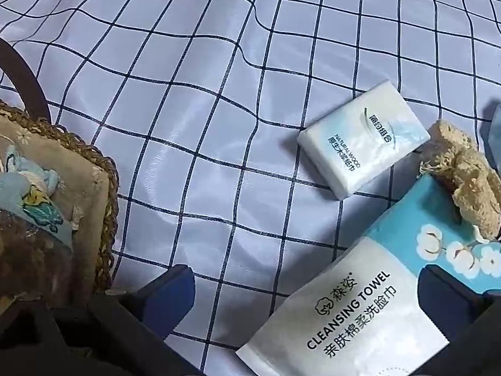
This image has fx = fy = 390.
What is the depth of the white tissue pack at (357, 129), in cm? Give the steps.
Physical size ≈ 5.0 cm
Opposite edges: (341, 106), (385, 169)
Size in pixels = √((385 - 341)² + (169 - 106)²) = 77 px
Distance from the camera = focal length × physical size / size in pixels = 390 × 5.0 / 77 = 25.3 cm
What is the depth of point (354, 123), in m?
0.249
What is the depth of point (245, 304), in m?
0.229
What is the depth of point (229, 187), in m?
0.249
